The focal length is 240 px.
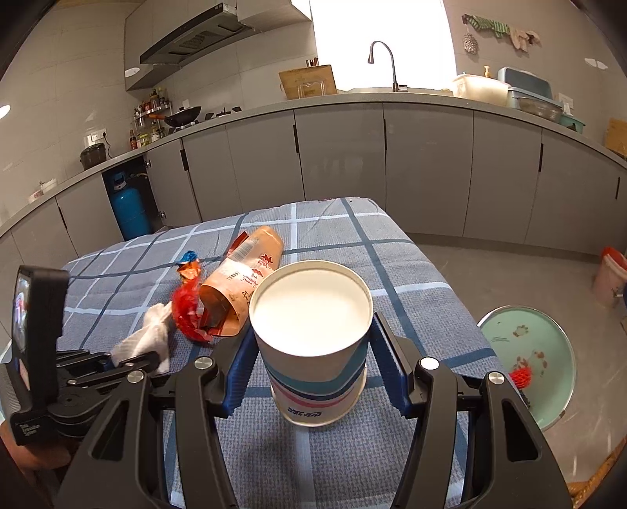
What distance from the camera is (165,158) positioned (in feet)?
4.51

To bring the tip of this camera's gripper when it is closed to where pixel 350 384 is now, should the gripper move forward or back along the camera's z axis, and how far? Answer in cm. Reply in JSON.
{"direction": "back", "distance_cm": 2.9}

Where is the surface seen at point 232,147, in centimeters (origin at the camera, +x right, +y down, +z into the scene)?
(-46.3, -62.3, 121.3)

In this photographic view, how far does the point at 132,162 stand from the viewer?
1.42 m

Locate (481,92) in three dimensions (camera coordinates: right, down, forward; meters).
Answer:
(0.748, -0.738, 0.690)

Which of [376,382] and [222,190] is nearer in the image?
[376,382]

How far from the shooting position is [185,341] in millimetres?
220

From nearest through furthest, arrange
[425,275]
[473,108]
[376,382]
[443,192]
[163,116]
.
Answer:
[376,382] → [425,275] → [473,108] → [443,192] → [163,116]

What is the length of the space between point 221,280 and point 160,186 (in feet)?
5.90

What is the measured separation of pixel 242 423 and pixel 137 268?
14.24 inches

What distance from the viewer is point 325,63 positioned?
1248 millimetres

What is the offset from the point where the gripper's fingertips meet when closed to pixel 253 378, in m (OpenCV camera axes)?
(-0.052, 0.066, 0.051)

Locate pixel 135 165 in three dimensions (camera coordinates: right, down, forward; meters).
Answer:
(-1.442, -0.739, 1.447)

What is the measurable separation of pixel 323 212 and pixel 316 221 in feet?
0.13

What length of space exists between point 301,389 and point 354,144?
3.667 ft

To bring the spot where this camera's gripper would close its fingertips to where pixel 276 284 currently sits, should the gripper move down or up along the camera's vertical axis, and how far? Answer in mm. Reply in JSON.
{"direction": "up", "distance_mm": 24}

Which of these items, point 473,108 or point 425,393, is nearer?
point 425,393

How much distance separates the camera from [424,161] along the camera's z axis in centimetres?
96.3

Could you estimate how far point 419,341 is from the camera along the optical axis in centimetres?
19.3

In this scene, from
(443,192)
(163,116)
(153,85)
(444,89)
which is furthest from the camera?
(153,85)

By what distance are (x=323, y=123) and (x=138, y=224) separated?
5.146 feet

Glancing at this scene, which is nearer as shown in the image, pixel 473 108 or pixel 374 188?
pixel 473 108

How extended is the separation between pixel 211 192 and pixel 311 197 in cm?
68.3

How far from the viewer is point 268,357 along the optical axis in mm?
91

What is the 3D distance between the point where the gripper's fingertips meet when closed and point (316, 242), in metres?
0.24

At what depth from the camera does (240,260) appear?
0.28m

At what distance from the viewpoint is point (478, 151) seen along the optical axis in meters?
0.84
